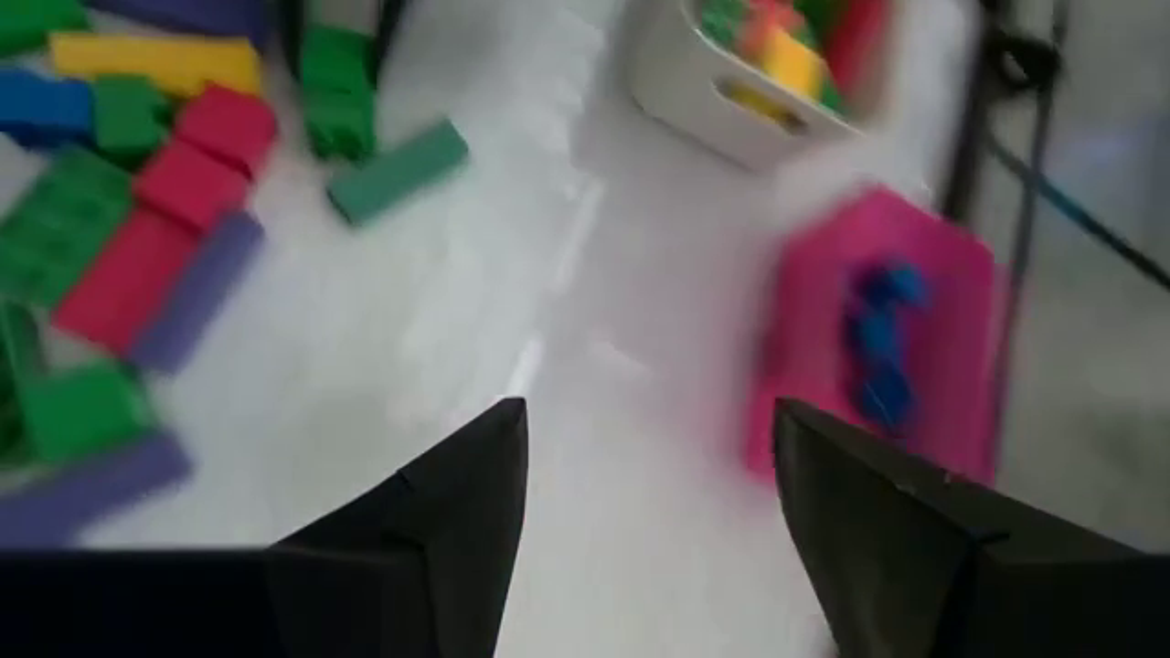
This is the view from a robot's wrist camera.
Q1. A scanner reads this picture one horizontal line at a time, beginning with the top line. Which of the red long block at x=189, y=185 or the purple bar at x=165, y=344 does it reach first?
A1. the red long block

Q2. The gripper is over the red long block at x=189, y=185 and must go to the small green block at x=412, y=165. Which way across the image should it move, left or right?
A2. right

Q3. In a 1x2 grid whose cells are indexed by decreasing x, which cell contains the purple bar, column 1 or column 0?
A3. column 1

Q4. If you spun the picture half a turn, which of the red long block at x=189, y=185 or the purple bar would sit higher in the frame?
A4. the purple bar

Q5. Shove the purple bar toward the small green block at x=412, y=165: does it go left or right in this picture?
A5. right

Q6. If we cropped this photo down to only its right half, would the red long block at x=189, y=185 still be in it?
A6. no

